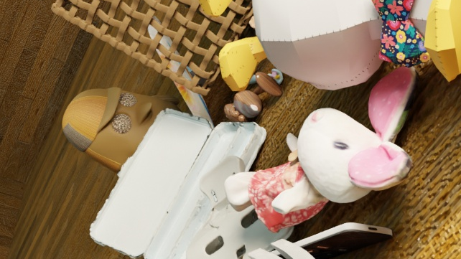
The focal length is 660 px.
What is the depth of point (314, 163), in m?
0.519
